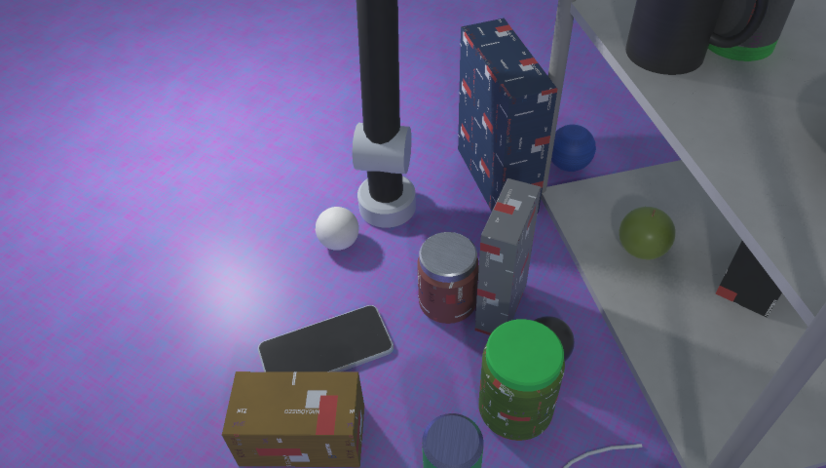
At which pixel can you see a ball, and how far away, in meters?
(337, 228), 0.869 meters

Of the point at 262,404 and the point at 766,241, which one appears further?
the point at 262,404

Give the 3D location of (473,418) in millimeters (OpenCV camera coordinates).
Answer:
(66, 200, 744)

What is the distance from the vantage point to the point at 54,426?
754mm

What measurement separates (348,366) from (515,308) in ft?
0.689

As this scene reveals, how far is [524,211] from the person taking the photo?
2.327 feet

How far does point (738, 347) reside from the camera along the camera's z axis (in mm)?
779

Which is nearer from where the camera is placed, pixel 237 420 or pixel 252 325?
pixel 237 420

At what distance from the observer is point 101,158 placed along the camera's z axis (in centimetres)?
104.7

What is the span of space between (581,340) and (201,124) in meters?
0.678

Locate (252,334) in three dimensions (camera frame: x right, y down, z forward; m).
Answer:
(-0.193, 0.121, 0.825)

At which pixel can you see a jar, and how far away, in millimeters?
[447, 277], 758 millimeters

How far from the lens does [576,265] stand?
34.60 inches

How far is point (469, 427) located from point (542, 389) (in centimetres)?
9.5

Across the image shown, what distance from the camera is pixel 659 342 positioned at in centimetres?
78.7

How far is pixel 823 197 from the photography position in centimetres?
53.4

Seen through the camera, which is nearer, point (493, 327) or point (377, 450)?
point (377, 450)

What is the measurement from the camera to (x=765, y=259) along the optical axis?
50.1 centimetres

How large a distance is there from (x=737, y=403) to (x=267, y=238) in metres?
0.604
